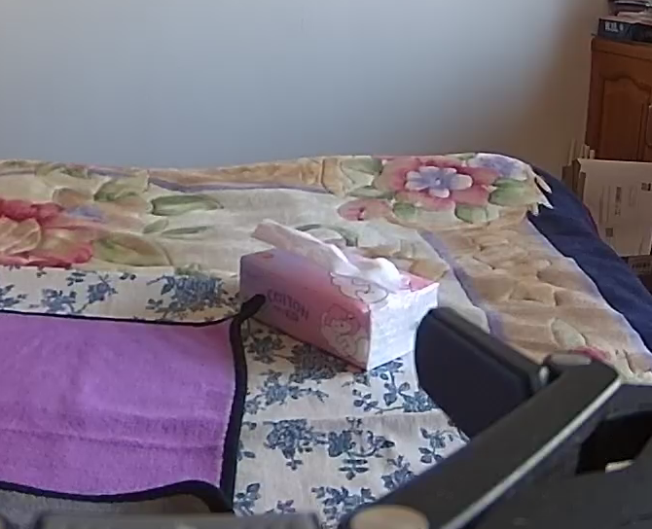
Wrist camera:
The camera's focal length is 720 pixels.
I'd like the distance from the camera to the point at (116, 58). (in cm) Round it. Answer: 172 cm.
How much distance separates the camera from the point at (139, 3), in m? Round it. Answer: 1.67 m.
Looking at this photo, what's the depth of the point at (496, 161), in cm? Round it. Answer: 113 cm.
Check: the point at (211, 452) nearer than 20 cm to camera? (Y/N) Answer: N.
